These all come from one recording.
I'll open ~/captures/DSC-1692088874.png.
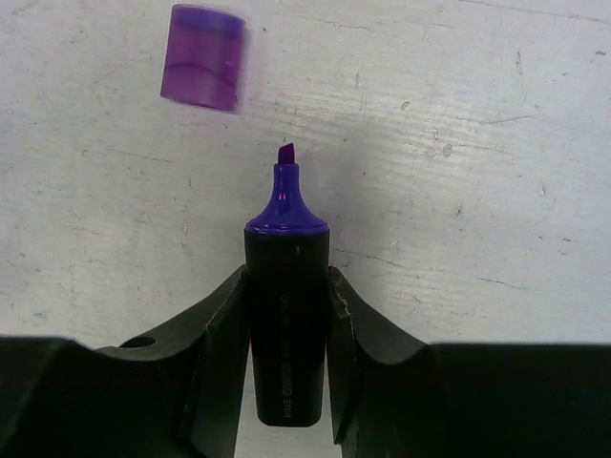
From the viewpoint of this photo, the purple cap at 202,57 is 0.12 m away.
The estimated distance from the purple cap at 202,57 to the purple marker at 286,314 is 0.09 m.
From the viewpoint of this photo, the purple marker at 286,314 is 0.12 m away.
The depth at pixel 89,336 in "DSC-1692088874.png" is 0.17 m.
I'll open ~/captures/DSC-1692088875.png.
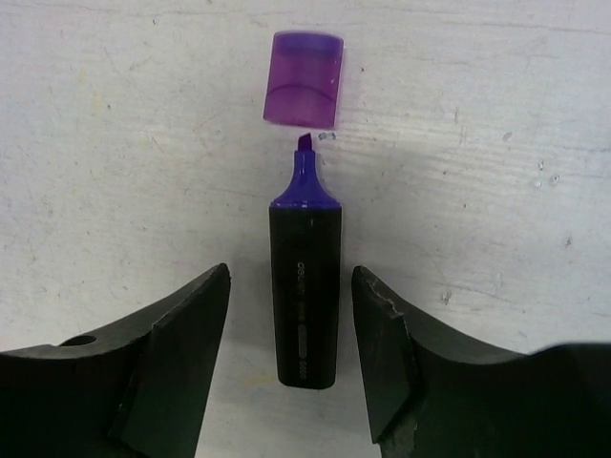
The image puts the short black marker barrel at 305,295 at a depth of 0.14 m.
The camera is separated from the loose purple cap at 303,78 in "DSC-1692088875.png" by 0.13 m.
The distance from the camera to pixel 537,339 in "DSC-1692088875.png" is 0.14 m.
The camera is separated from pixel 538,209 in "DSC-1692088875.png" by 0.13 m.
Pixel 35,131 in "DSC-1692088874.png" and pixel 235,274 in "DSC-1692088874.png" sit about 0.10 m from each other.
